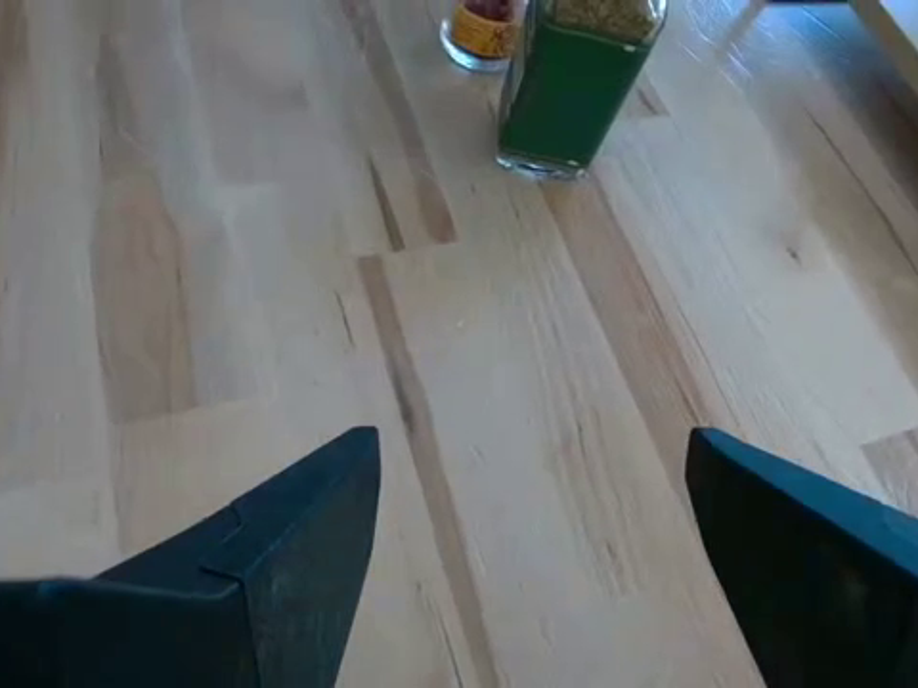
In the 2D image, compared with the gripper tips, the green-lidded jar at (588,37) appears higher.
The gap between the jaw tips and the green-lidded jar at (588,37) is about 17 centimetres.
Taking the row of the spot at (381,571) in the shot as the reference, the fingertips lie above it.
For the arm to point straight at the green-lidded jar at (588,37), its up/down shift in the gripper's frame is 8 centimetres up.
